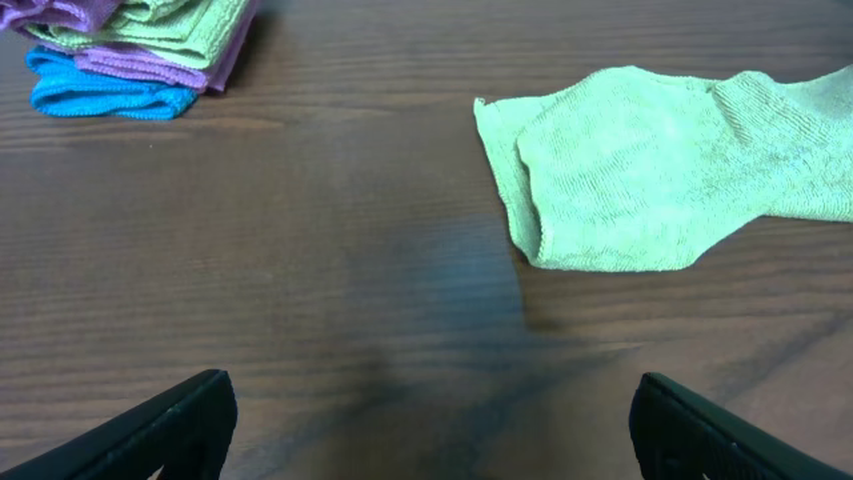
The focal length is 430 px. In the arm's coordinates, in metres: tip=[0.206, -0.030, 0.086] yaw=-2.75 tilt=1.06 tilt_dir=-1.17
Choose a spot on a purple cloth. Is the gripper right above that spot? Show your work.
Purple cloth: pixel (123, 60)
Going straight down, the gripper lands at: (427, 460)
Offset right in the image ≈ -0.185 m
Offset up in the image ≈ 0.207 m
Image right, in the arm's axes = (cos(yaw), sin(yaw)) = (cos(-2.75), sin(-2.75)) = (-0.924, -0.382)
Image up, in the arm's axes = (-sin(yaw), cos(yaw)) = (0.382, -0.924)
Move = offset right × image right + offset up × image up = -0.185 × (-0.924, -0.382) + 0.207 × (0.382, -0.924) = (0.250, -0.121) m
Target = tip + move = (0.206, -0.030) + (0.250, -0.121) = (0.456, -0.151) m
Distance to move = √(0.250² + (-0.121)²) = 0.278 m
Lined up (within 0.02 m)? 0.278 ≥ 0.02, so no
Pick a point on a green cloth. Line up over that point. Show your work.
Green cloth: pixel (644, 159)
Going straight down, the gripper lands at: (427, 460)
Offset right in the image ≈ 0.124 m
Offset up in the image ≈ 0.156 m
Image right, in the arm's axes = (cos(yaw), sin(yaw)) = (cos(-2.75), sin(-2.75)) = (-0.924, -0.382)
Image up, in the arm's axes = (-sin(yaw), cos(yaw)) = (0.382, -0.924)
Move = offset right × image right + offset up × image up = 0.124 × (-0.924, -0.382) + 0.156 × (0.382, -0.924) = (-0.055, -0.192) m
Target = tip + move = (0.206, -0.030) + (-0.055, -0.192) = (0.151, -0.222) m
Distance to move = √((-0.055)² + (-0.192)²) = 0.200 m
Lined up before moving (within 0.02 m)? 0.200 ≥ 0.02, so no
